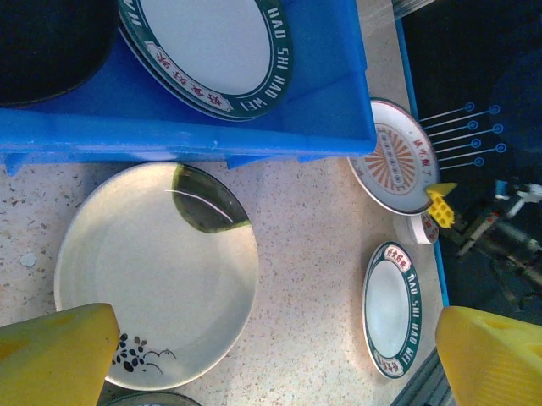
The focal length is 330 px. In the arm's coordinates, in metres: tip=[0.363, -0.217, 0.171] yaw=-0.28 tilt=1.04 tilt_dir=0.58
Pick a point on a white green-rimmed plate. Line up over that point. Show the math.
White green-rimmed plate: pixel (212, 51)
Spot straight below the gripper: (84, 300)
Gap right in the image ≈ 0.067 m
Gap up in the image ≈ 0.201 m
Image right, in the arm's axes = (cos(yaw), sin(yaw)) = (cos(-0.28), sin(-0.28)) = (0.961, -0.276)
Image up, in the arm's axes = (-sin(yaw), cos(yaw)) = (0.276, 0.961)
Move = gap right · image right + gap up · image up = 0.067 · (0.961, -0.276) + 0.201 · (0.276, 0.961) = (0.120, 0.175) m
Goal = tip + move = (0.363, -0.217) + (0.120, 0.175) = (0.483, -0.042) m
Length of the move = √(0.120² + 0.175²) = 0.212 m
Lined up before the move (within 0.02 m)? 0.212 ≥ 0.02, so no
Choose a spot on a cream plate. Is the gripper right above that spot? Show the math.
Cream plate: pixel (157, 274)
Spot straight below the gripper: (84, 300)
Gap right in the image ≈ 0.046 m
Gap up in the image ≈ 0.016 m
Image right, in the arm's axes = (cos(yaw), sin(yaw)) = (cos(-0.28), sin(-0.28)) = (0.961, -0.276)
Image up, in the arm's axes = (-sin(yaw), cos(yaw)) = (0.276, 0.961)
Move = gap right · image right + gap up · image up = 0.046 · (0.961, -0.276) + 0.016 · (0.276, 0.961) = (0.049, 0.003) m
Goal = tip + move = (0.363, -0.217) + (0.049, 0.003) = (0.412, -0.214) m
Length of the move = √(0.049² + 0.003²) = 0.049 m
Lined up (within 0.02 m)? 0.049 ≥ 0.02, so no
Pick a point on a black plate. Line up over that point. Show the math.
Black plate: pixel (42, 43)
Spot straight below the gripper: (84, 300)
Gap right in the image ≈ -0.047 m
Gap up in the image ≈ 0.141 m
Image right, in the arm's axes = (cos(yaw), sin(yaw)) = (cos(-0.28), sin(-0.28)) = (0.961, -0.276)
Image up, in the arm's axes = (-sin(yaw), cos(yaw)) = (0.276, 0.961)
Move = gap right · image right + gap up · image up = -0.047 · (0.961, -0.276) + 0.141 · (0.276, 0.961) = (-0.006, 0.148) m
Goal = tip + move = (0.363, -0.217) + (-0.006, 0.148) = (0.357, -0.069) m
Length of the move = √((-0.006)² + 0.148²) = 0.148 m
Lined up before the move (within 0.02 m)? 0.148 ≥ 0.02, so no
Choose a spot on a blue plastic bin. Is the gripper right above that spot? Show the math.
Blue plastic bin: pixel (196, 127)
Spot straight below the gripper: (84, 300)
Gap right in the image ≈ 0.007 m
Gap up in the image ≈ 0.082 m
Image right, in the arm's axes = (cos(yaw), sin(yaw)) = (cos(-0.28), sin(-0.28)) = (0.961, -0.276)
Image up, in the arm's axes = (-sin(yaw), cos(yaw)) = (0.276, 0.961)
Move = gap right · image right + gap up · image up = 0.007 · (0.961, -0.276) + 0.082 · (0.276, 0.961) = (0.029, 0.077) m
Goal = tip + move = (0.363, -0.217) + (0.029, 0.077) = (0.392, -0.140) m
Length of the move = √(0.029² + 0.077²) = 0.082 m
Lined up (within 0.02 m)? 0.082 ≥ 0.02, so no
